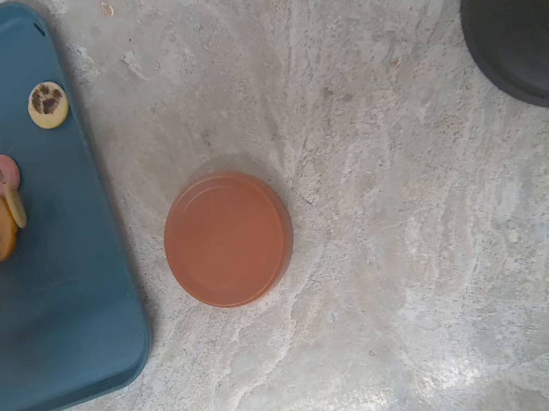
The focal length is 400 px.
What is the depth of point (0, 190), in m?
0.297
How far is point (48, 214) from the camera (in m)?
0.296
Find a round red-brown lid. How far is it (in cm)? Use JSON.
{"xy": [228, 233], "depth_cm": 25.8}
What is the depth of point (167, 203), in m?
0.280
